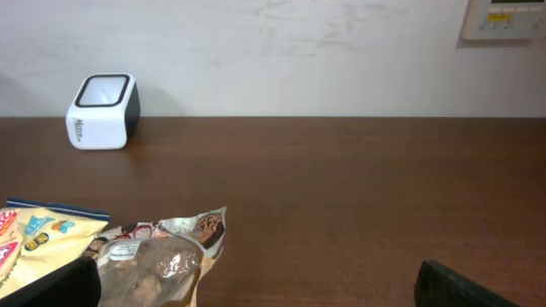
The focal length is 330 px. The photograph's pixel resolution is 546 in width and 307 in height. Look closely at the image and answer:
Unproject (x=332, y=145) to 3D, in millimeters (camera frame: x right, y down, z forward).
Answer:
(95, -12, 536)

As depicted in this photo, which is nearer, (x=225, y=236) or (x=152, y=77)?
(x=225, y=236)

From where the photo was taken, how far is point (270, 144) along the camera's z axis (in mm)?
537

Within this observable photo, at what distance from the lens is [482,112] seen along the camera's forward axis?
646mm

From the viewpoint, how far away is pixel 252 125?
0.600 metres

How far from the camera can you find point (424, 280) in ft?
0.304

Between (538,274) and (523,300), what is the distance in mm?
42

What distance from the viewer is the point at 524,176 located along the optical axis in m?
0.466

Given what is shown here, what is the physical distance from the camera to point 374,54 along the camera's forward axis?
586 mm

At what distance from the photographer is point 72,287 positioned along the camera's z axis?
7.9 cm

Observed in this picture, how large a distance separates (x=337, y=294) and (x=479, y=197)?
0.247m

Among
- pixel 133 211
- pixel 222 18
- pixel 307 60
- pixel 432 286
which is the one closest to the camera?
pixel 432 286

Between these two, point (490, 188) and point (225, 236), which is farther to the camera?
point (490, 188)

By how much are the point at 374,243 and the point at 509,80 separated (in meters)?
0.478

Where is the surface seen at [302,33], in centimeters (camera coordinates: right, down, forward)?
(4.9, -20.5, 56.6)

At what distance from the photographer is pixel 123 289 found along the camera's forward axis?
0.252 m

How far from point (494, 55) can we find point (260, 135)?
433mm

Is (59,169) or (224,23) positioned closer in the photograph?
(59,169)

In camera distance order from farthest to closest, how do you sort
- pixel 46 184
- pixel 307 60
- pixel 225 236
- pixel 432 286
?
pixel 307 60
pixel 46 184
pixel 225 236
pixel 432 286

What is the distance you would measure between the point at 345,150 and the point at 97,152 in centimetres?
38.9

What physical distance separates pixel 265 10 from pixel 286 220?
1.172ft

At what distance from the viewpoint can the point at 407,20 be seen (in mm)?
561

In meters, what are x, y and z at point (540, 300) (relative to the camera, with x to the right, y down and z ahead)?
(0.228, 0.125, 0.291)
